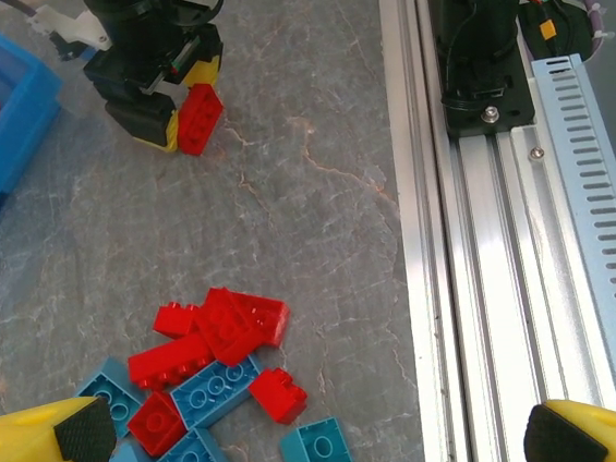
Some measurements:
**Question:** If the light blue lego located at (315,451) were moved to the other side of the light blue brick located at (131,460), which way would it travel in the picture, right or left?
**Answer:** left

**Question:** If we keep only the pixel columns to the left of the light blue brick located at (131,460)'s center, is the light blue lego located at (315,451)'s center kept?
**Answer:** no

